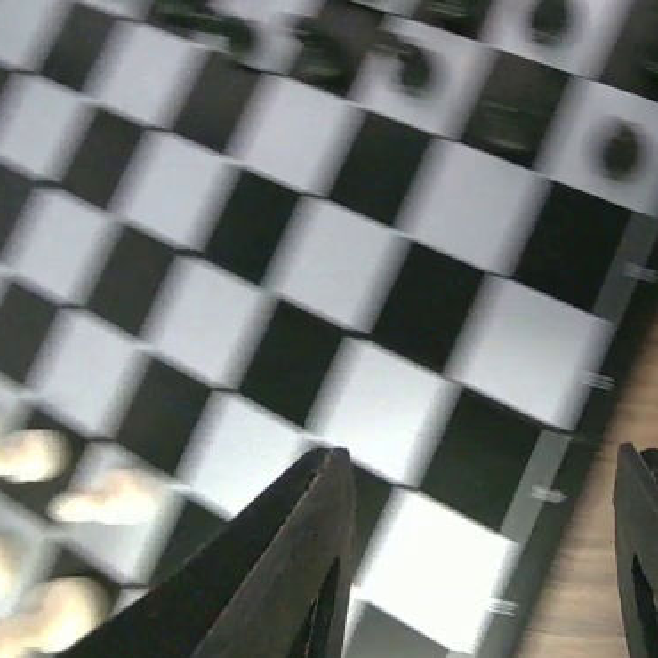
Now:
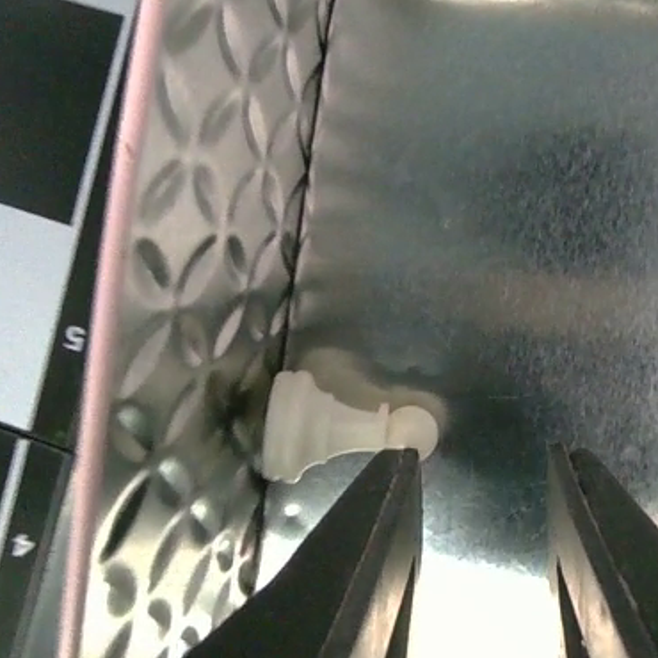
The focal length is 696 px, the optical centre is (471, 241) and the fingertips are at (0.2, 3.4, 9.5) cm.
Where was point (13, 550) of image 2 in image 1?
[551, 499]
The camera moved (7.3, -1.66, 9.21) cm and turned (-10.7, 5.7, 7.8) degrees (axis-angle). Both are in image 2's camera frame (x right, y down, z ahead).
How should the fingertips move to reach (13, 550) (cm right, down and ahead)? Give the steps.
In image 1: (551, 499)
Lens distortion: small
Without the rotation = (551, 499) rotated by (10.7, -5.7, -7.8) degrees = (503, 350)
Shift in x = 503 - 13 = 490 px
Pixels from centre = 503 - 471 = 32 px
Depth = (focal length * move right - pixels from centre * move ahead) / shift = (696 * 7.3 - 32 * 9.21) / 490 = (5080.8 - 294.72) / 490 = 4786.08 / 490 = 9.8 cm
Right of the camera = (x - centre x) * depth / focal length = (13 - 471) * 9.8 / 696 = -6.4 cm
Down from the camera = (y - centre y) * depth / focal length = (550 - 241) * 9.8 / 696 = 4.4 cm
Offset = (right, down, depth) - fingertips = (-6.4, 4.4, 9.8) - (0.2, 3.4, 9.5) = (-6.6, 1.0, 0.3) cm
Between the fingers? no
